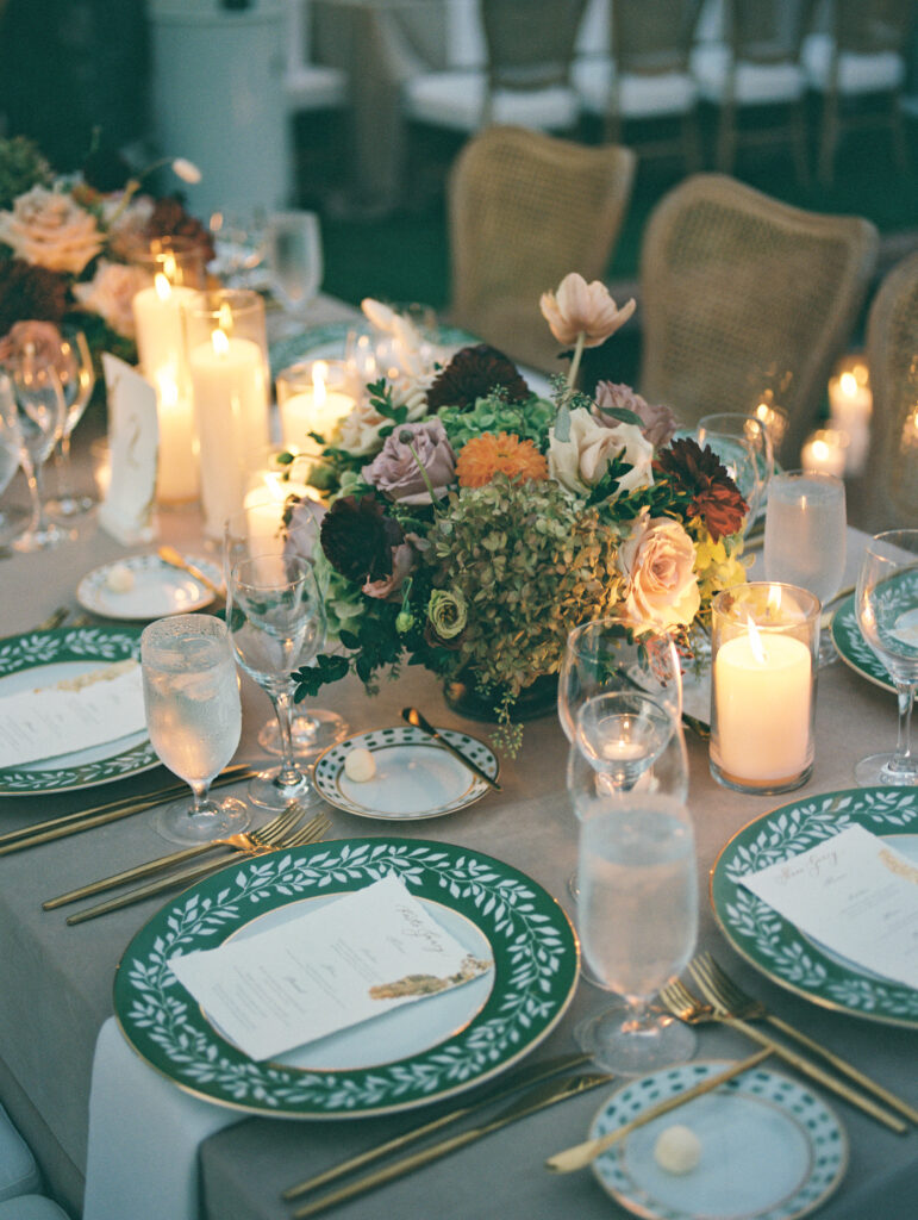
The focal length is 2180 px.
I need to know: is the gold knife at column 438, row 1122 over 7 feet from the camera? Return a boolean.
False

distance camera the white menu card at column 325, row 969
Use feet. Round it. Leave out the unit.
5

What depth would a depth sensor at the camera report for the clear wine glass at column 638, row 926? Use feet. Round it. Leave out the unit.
4

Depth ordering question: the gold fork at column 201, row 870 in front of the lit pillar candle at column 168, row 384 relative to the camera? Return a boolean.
True

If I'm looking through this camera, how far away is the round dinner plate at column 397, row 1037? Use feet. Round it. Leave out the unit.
4

